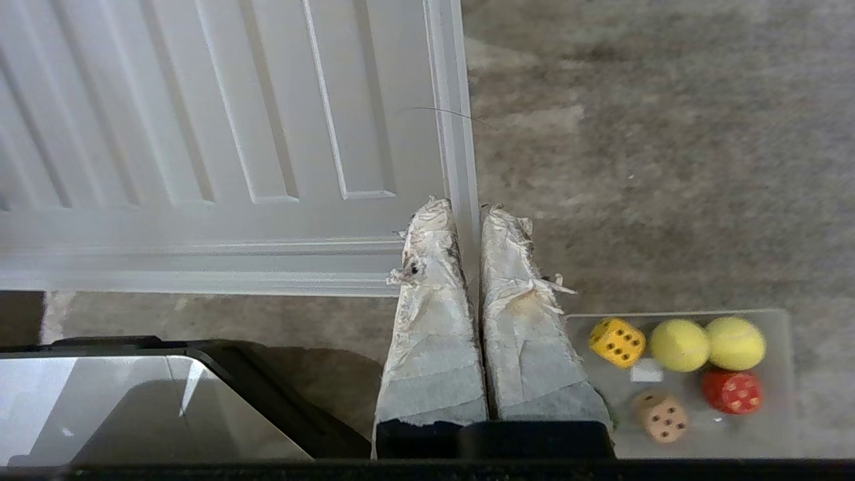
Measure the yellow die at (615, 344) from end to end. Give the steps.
Real span ≈ 5.4 cm
Opposite edges: (605, 360), (629, 324)
Apparent span = √((629 − 605)² + (360 − 324)²) = 43 px
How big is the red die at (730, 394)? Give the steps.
Real span ≈ 5.2 cm
Opposite edges: (729, 413), (733, 372)
Apparent span = √((733 − 729)² + (413 − 372)²) = 41 px
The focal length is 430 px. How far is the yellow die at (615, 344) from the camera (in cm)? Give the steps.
Depth = focal length × real span / apparent span = 430 × 5.4 / 43 = 54.0 cm
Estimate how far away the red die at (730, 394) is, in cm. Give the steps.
Depth = focal length × real span / apparent span = 430 × 5.2 / 41 = 54.5 cm
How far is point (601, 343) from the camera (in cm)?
54.7
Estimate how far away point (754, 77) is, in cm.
61.0
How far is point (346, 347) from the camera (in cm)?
61.7
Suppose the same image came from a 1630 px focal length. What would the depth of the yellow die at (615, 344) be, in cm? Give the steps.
Depth = focal length × real span / apparent span = 1630 × 5.4 / 43 = 204.7 cm
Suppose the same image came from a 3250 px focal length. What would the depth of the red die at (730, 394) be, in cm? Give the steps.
Depth = focal length × real span / apparent span = 3250 × 5.2 / 41 = 412.2 cm
